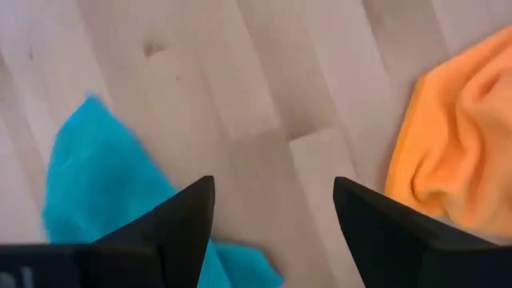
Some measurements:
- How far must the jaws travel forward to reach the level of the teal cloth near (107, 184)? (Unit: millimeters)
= 99
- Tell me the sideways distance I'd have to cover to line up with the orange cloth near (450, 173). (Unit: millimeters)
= 125 right
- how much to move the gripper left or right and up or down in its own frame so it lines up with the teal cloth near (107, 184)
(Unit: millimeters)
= 138 left, 53 down
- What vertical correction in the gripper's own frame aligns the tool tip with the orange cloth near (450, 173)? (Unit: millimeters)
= 26 down
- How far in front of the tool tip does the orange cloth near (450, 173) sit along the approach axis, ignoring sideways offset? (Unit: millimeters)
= 66
